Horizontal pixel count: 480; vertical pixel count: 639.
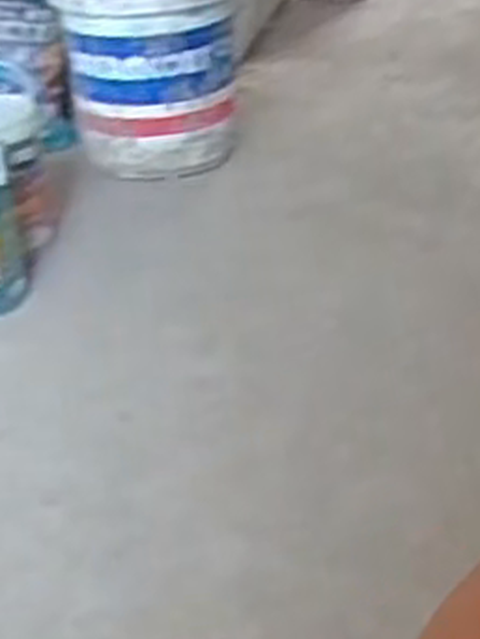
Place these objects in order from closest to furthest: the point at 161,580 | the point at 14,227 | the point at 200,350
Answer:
the point at 161,580 < the point at 200,350 < the point at 14,227

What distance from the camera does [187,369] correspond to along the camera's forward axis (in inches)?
54.00

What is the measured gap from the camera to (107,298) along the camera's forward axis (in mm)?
1634

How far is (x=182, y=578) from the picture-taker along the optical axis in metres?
1.044

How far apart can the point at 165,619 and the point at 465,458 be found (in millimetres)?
397

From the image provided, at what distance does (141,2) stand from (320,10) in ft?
3.818

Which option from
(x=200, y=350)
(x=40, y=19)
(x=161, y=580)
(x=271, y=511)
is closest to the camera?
(x=161, y=580)

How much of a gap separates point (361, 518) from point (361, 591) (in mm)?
120

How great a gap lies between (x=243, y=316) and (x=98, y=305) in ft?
0.704

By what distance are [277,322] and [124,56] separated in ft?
1.782

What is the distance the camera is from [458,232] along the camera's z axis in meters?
1.660

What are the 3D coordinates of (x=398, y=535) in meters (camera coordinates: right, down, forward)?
(0.155, 0.210, 1.123)

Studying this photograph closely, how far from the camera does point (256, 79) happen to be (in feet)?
7.432

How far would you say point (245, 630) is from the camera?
38.84 inches

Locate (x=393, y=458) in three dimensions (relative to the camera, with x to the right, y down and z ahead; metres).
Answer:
(0.162, 0.147, 1.227)

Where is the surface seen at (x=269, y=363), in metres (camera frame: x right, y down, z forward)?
(0.036, 0.053, 1.394)

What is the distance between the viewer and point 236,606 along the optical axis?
1009 mm

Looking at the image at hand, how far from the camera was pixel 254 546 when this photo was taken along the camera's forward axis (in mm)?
1088

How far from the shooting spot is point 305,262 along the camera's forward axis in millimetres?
1663

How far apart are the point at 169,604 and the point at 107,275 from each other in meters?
0.741

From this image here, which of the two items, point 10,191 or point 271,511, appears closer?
point 271,511

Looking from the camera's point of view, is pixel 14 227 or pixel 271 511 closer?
pixel 271 511
